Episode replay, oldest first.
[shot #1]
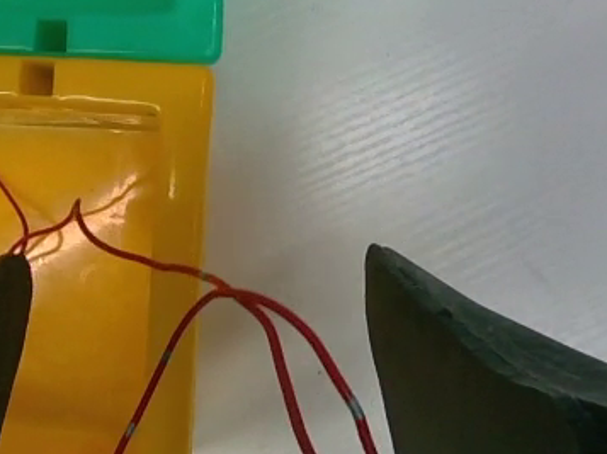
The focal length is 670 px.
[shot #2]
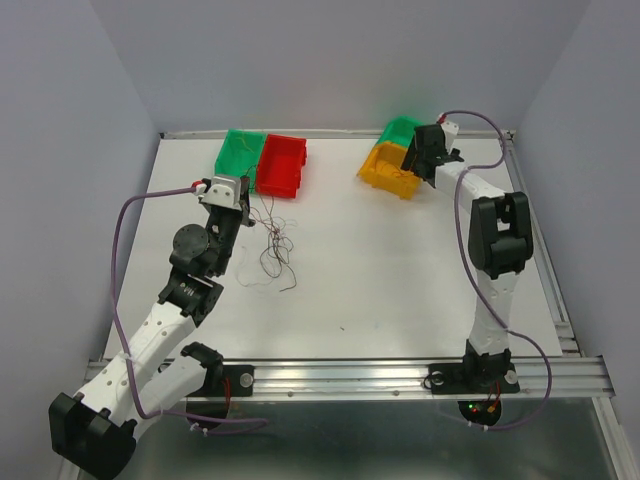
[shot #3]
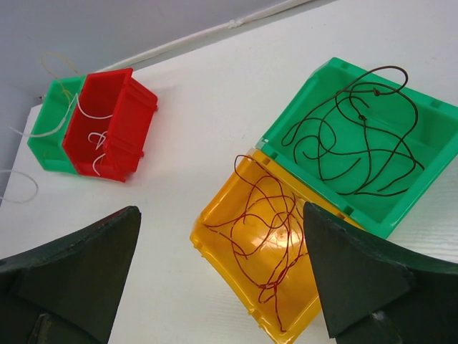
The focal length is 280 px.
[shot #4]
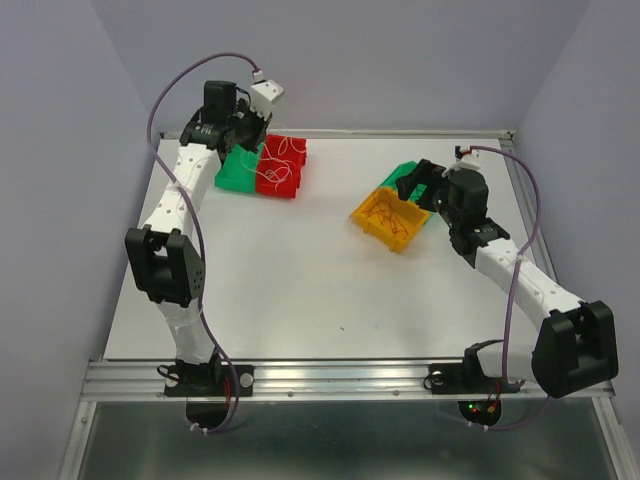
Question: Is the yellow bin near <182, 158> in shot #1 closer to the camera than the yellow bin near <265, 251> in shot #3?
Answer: yes

